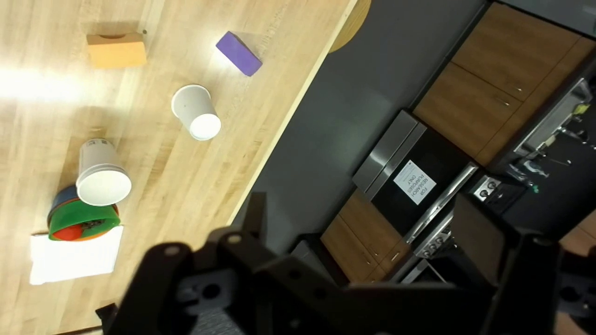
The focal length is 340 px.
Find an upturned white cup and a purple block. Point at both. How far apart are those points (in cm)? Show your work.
Upturned white cup: at (190, 104), depth ≈ 62.0 cm
Purple block: at (238, 54), depth ≈ 63.2 cm
Gap in the image plane ≈ 12.7 cm
Depth gap = 63.2 − 62.0 = 1.2 cm
Straight-line distance = √(gap in the image plane² + depth gap²) = √(12.7² + 1.2²) = 12.8 cm
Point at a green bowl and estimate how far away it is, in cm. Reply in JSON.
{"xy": [76, 217], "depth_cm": 62.9}
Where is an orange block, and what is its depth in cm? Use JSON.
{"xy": [116, 50], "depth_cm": 51.4}
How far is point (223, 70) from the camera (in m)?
0.671
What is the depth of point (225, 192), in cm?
89.8
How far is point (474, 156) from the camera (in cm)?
221.6
